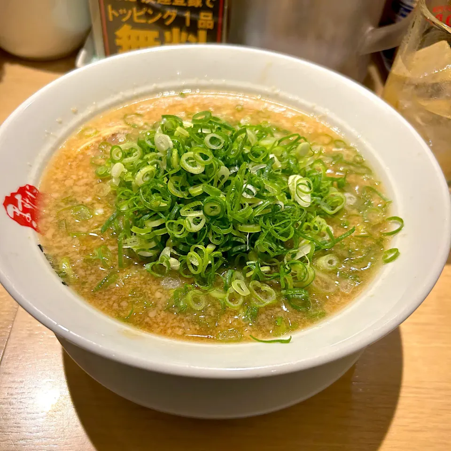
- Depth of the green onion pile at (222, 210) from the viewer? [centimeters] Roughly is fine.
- 27cm
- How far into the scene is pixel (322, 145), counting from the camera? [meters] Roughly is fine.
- 0.34m
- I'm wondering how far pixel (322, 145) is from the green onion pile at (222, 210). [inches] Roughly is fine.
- 4in
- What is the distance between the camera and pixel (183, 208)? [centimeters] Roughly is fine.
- 27cm
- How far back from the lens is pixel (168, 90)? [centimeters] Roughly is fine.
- 36cm
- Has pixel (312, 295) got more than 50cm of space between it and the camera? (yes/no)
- No
